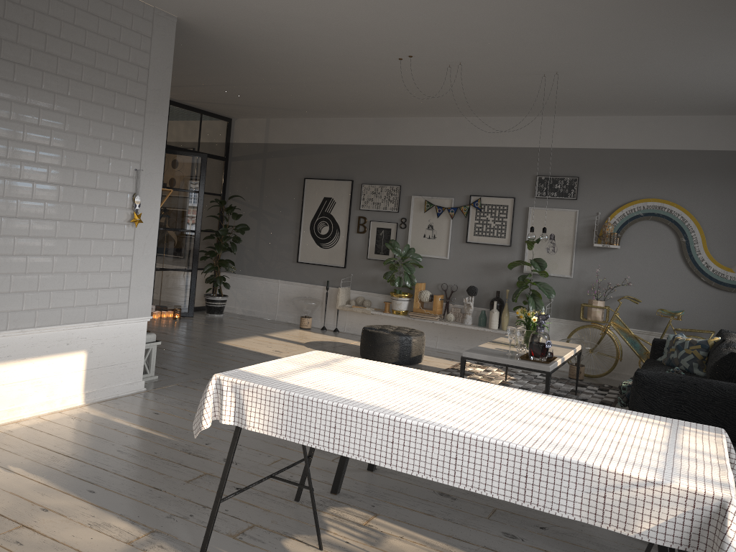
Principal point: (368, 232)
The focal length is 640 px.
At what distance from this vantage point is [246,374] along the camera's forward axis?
8.71ft

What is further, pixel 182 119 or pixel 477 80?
pixel 182 119

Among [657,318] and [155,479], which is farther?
[657,318]

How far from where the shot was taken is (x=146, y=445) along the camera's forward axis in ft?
12.8

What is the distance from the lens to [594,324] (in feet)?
23.4

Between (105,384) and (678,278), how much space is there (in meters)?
5.83

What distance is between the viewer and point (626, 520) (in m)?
1.87

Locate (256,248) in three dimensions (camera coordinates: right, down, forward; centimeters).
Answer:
(-168, 24, 963)

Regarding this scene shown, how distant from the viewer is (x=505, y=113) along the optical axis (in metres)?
7.75

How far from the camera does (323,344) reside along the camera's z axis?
7780 millimetres

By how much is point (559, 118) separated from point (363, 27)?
3.56 meters

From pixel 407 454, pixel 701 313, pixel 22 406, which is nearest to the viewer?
pixel 407 454

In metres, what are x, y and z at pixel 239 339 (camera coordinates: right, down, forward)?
(-1.54, 1.28, 7.62)

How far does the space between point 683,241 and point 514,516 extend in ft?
15.3

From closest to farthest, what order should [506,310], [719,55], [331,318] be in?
[719,55] → [506,310] → [331,318]

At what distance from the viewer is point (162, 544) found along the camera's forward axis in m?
2.75

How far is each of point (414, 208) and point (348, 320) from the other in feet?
5.99

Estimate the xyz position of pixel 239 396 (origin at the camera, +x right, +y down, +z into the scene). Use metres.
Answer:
(-0.51, 0.65, 2.54)

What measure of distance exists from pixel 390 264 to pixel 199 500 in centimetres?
558

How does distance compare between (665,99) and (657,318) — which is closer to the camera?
(665,99)

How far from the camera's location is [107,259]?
467 cm

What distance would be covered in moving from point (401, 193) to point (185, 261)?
124 inches

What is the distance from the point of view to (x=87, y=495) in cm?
315
